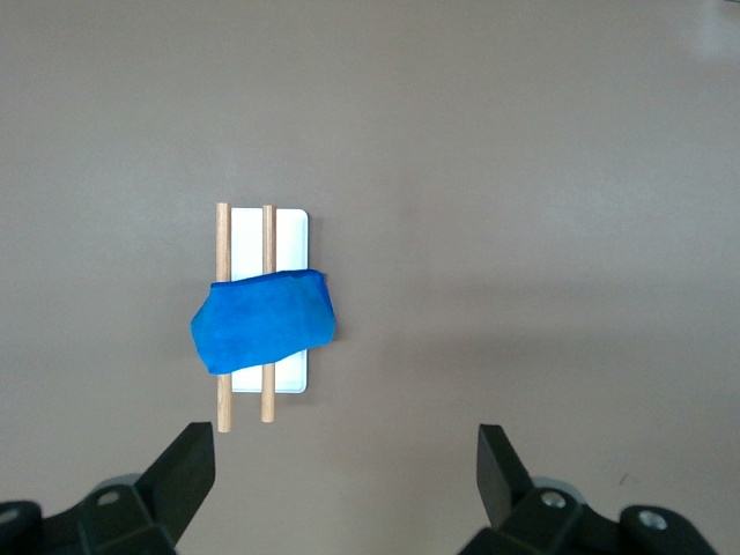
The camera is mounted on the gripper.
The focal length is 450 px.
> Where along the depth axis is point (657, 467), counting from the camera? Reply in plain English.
Looking through the camera, point (657, 467) is about 62.7 cm away.
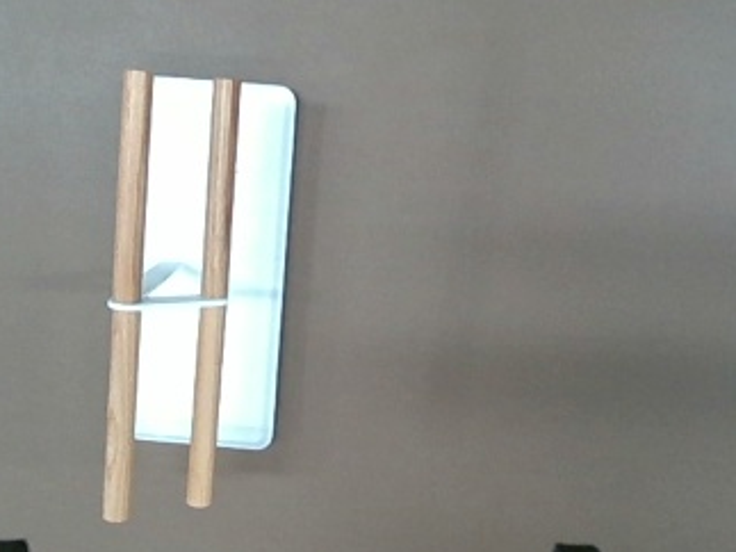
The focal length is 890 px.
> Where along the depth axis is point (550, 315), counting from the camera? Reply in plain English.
Looking through the camera, point (550, 315) is about 59.1 cm away.
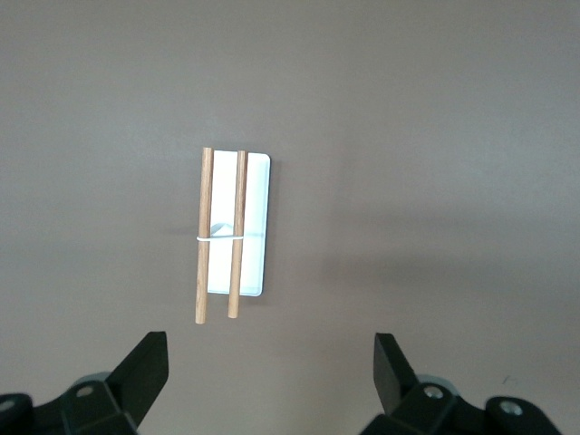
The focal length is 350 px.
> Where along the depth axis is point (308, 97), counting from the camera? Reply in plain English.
Looking through the camera, point (308, 97) is about 57.1 cm away.
